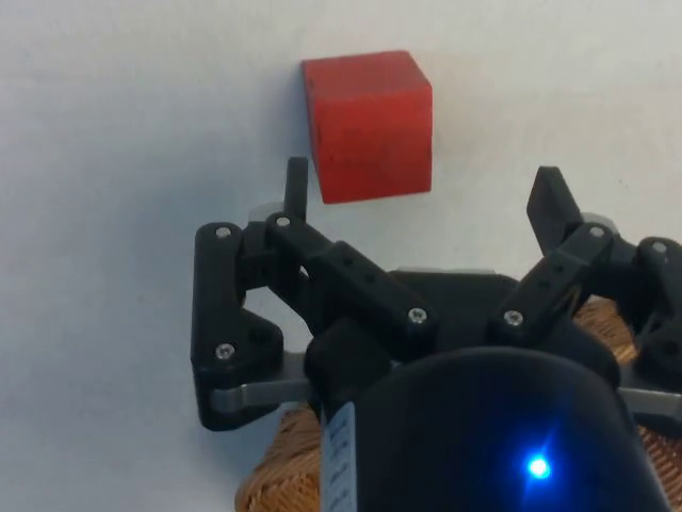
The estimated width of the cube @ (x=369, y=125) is forty-nine millimetres.
